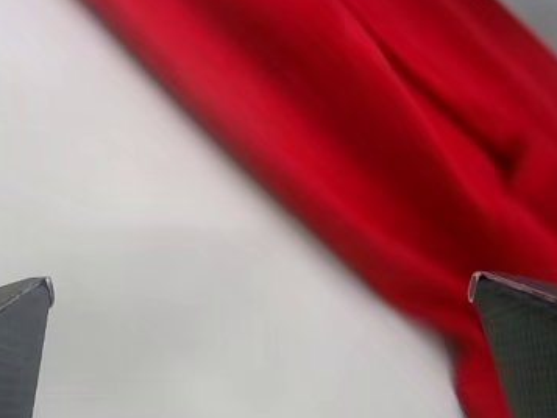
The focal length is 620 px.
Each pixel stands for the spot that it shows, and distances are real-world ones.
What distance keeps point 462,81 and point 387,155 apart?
0.197 feet

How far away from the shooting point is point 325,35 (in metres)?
0.189

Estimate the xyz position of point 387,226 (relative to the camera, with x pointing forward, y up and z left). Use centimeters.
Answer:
(18.1, -0.5, -3.1)

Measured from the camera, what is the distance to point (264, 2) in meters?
0.192

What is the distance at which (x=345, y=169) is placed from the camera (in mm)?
179

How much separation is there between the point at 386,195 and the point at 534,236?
4.8cm

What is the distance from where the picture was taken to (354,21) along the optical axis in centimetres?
20.7

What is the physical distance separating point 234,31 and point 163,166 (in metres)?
0.052

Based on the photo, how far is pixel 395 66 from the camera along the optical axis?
0.219 meters

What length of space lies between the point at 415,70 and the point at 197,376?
0.137 meters

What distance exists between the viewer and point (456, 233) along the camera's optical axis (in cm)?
18.5

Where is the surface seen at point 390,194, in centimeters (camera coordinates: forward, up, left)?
(18.1, 0.4, -3.2)

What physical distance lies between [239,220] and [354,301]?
0.124ft

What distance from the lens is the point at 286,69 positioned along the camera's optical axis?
185 millimetres

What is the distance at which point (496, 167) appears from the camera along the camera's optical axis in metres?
0.211

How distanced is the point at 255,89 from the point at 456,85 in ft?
0.259

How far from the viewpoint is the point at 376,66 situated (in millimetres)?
188

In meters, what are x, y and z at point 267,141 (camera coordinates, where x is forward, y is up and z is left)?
(0.175, 0.019, 0.003)
